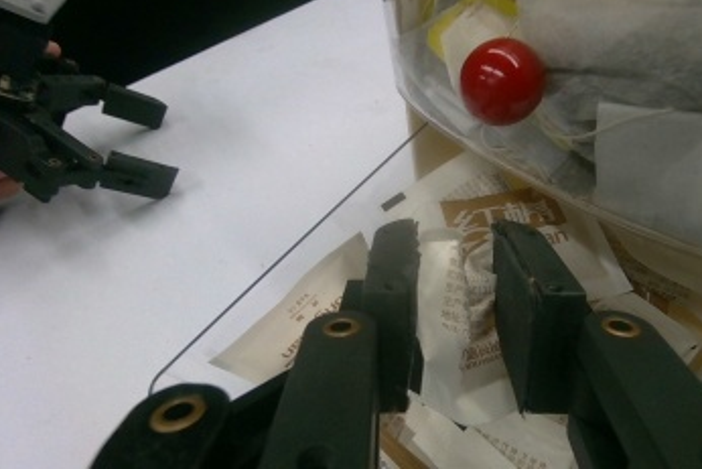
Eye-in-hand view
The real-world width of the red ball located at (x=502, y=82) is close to 1.6 centimetres.
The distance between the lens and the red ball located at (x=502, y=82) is 8.6 centimetres.
